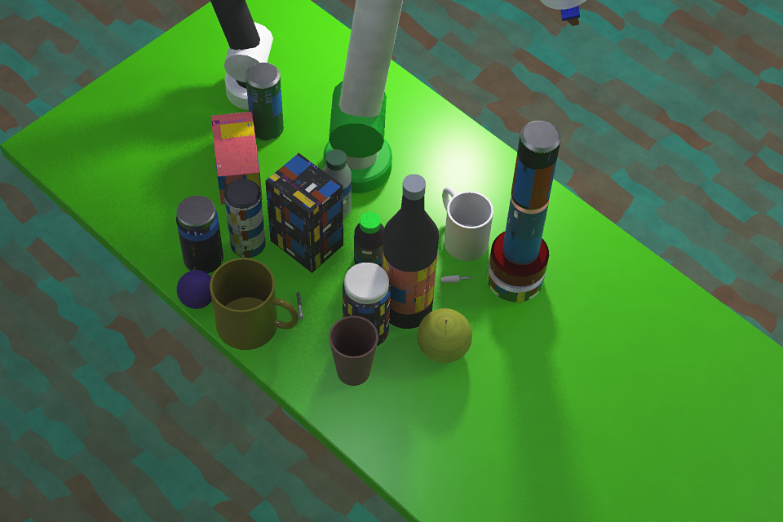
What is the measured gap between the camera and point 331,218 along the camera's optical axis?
2000mm

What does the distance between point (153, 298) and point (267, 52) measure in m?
0.887

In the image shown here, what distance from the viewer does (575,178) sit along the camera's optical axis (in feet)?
10.171

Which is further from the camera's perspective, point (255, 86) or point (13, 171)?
point (13, 171)

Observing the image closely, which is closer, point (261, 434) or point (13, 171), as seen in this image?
point (261, 434)

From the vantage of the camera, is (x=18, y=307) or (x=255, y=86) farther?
(x=18, y=307)

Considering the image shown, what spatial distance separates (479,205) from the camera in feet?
6.766

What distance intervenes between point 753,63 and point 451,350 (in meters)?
1.696

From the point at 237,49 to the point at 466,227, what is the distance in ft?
1.528

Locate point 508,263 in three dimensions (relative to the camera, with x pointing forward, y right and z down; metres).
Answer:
(1.994, 0.169, 0.004)

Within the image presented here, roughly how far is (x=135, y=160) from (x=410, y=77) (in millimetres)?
471

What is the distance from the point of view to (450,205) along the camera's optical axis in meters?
2.040

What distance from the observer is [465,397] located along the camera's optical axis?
6.394 feet

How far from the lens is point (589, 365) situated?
198.3 cm

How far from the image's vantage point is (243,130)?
212.0 centimetres

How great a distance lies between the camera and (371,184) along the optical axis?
2131mm

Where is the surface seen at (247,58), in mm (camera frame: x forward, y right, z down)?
(2138, -223, -315)
